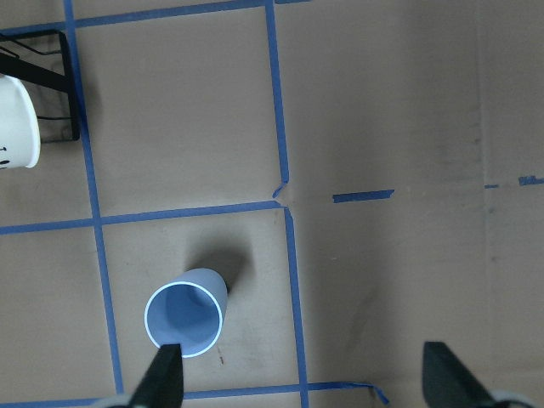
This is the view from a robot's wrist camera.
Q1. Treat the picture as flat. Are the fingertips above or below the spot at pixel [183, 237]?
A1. Below

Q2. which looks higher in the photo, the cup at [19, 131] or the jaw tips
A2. The cup at [19, 131]

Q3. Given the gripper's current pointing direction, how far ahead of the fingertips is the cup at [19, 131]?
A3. Roughly 8.9 inches

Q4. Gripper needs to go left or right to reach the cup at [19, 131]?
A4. Left

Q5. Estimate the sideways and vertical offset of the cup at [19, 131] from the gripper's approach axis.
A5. Left: 10.1 inches, up: 4.1 inches

